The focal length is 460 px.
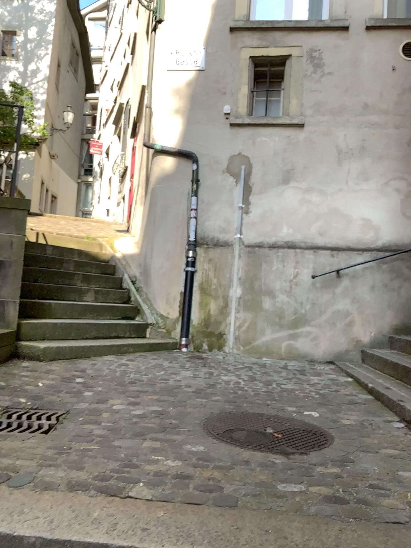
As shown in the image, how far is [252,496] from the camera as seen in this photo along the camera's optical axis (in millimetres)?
1701

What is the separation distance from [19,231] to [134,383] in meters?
1.84

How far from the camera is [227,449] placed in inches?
85.1

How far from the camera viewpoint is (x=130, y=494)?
1.65m

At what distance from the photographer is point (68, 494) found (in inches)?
64.2

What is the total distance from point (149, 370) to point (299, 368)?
1463 mm

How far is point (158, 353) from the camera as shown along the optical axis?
487cm

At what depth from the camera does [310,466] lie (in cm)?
202

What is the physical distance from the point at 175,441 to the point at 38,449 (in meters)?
0.63

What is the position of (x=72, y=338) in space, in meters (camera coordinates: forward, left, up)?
(4.40, 1.29, -0.63)

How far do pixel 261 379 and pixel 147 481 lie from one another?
7.21 ft

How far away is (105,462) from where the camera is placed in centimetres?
192

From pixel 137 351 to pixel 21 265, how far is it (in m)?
1.45

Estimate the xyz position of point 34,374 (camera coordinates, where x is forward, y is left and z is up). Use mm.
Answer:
(3500, 1320, -784)

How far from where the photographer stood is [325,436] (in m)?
2.43

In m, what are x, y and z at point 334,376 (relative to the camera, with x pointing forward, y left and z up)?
(4.06, -1.14, -0.93)

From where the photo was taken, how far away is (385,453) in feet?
7.34
